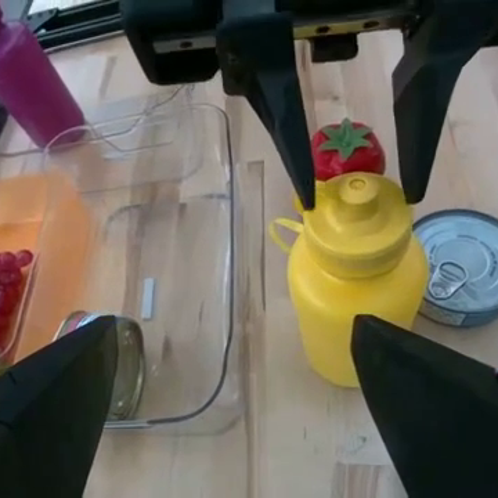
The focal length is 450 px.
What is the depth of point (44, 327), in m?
0.381
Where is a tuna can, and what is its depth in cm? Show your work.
Pixel: (473, 246)
Edge pixels: (469, 211), (477, 325)
Apparent size = sqrt((477 - 469)^2 + (325 - 211)^2) = 114 px
True size: about 8.8 cm
Depth = focal length * true size / apparent size = 450 * 8.8 / 114 = 34.7 cm
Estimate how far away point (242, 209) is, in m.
0.437
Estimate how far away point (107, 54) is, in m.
0.634
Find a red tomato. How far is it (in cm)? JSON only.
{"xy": [347, 151], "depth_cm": 36.3}
